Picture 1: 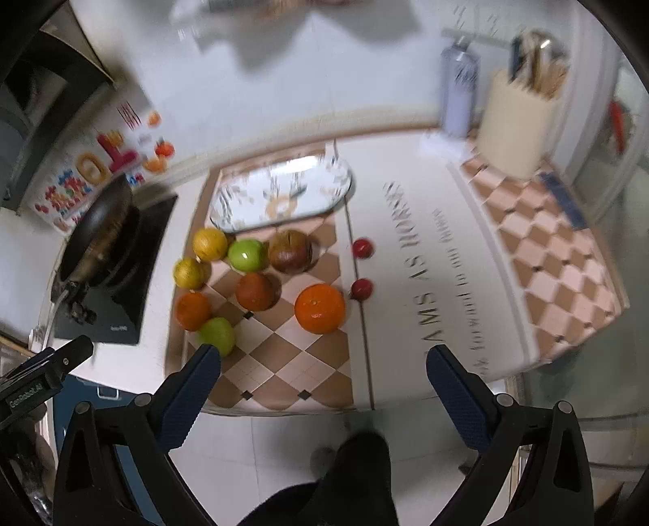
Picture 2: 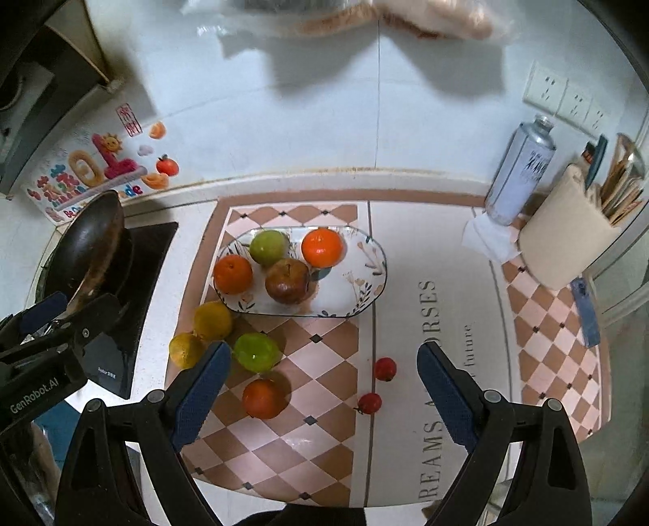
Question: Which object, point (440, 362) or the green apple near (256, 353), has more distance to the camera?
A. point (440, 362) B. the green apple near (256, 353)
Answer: B.

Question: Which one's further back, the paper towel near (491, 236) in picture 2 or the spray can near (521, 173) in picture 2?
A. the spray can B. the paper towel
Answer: B.

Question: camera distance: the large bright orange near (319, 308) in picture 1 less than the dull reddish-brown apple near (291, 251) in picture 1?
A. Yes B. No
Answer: A.

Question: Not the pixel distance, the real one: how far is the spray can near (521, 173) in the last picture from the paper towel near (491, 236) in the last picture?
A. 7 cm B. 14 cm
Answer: B.

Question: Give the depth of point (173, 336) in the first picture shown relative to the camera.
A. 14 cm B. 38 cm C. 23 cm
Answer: B.

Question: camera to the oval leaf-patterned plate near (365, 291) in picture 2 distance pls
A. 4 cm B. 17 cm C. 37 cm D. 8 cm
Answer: C.

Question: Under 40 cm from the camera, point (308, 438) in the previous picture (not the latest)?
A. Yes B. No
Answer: B.

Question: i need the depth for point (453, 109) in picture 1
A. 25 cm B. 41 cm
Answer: B.

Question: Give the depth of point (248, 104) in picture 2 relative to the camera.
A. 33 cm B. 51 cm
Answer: A.

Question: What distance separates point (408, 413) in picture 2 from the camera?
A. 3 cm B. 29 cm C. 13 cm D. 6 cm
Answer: B.

